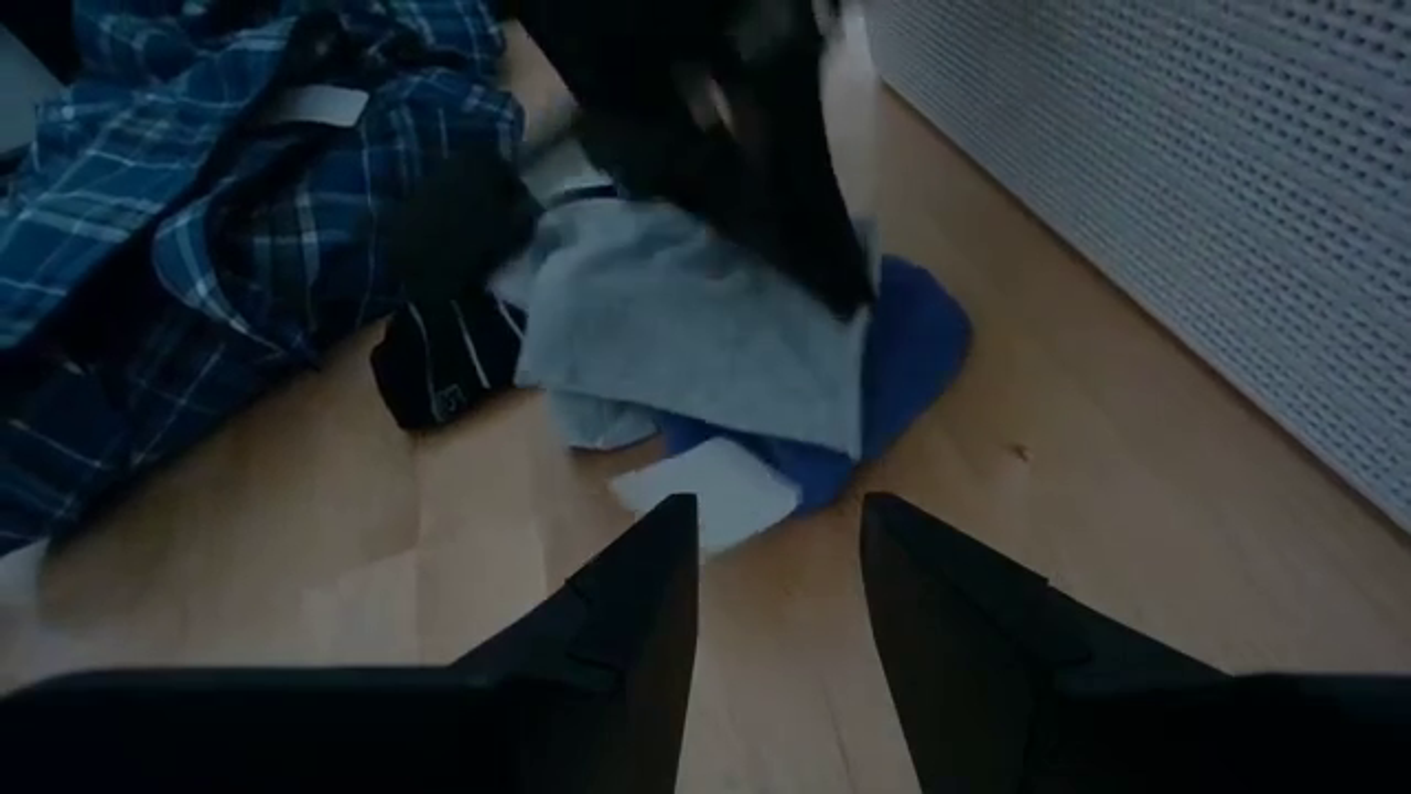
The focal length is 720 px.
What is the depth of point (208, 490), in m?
0.275
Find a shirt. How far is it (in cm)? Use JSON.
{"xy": [192, 272], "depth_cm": 24.4}
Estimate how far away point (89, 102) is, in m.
0.306
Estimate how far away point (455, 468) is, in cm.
25.2
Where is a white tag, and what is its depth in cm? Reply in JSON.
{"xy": [331, 106], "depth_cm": 30.9}
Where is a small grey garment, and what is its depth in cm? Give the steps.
Pixel: (673, 327)
Edges: (531, 320), (866, 332)
Size in pixels = √((866 - 531)² + (332 - 320)²) = 335 px
Real size ≈ 10.4 cm
Distance = focal length × real size / size in pixels = 720 × 10.4 / 335 = 22.4 cm
